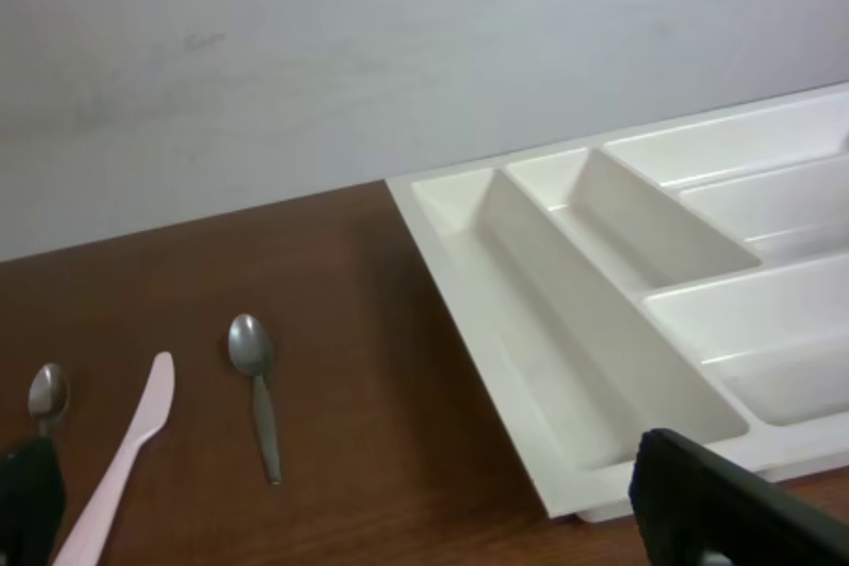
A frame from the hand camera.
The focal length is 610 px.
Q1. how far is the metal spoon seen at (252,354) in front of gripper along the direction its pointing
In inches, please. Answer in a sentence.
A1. The approach depth from the fingertips to the metal spoon seen at (252,354) is about 9.9 in.

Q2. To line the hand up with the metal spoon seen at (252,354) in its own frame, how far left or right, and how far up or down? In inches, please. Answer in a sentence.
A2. To center the metal spoon seen at (252,354) on the tool axis, the gripper moves 2.5 in left and 6.3 in down.

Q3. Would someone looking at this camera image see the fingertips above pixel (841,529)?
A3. Yes.

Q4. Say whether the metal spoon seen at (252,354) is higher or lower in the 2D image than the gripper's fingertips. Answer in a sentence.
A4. The metal spoon seen at (252,354) is higher in the 2D image.

